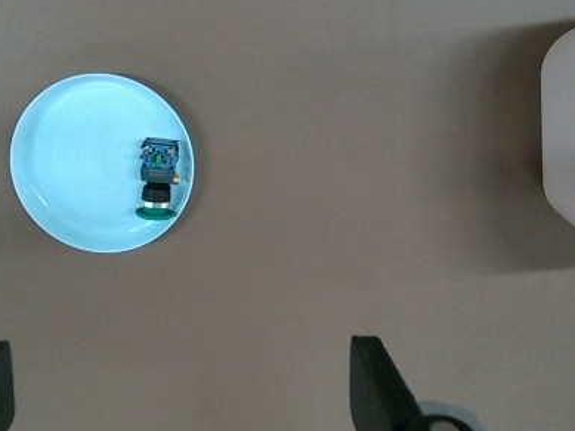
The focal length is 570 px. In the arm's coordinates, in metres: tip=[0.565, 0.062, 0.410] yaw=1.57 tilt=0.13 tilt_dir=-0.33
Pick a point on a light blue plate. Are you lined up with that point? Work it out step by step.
Light blue plate: pixel (79, 136)
Spot straight below the gripper: (227, 108)
Gap right in the image ≈ -0.150 m
Gap up in the image ≈ -0.026 m
Image right, in the arm's axes = (cos(yaw), sin(yaw)) = (cos(1.57), sin(1.57)) = (0.001, 1.000)
Image up, in the arm's axes = (-sin(yaw), cos(yaw)) = (-1.000, 0.001)
Move = gap right * image right + gap up * image up = -0.150 * (0.001, 1.000) + (-0.026) * (-1.000, 0.001) = (0.026, -0.150) m
Goal = tip + move = (0.565, 0.062) + (0.026, -0.150) = (0.591, -0.088) m
Length of the move = sqrt(0.026^2 + (-0.150)^2) = 0.152 m
Lined up (within 0.02 m)? 0.152 >= 0.02, so no
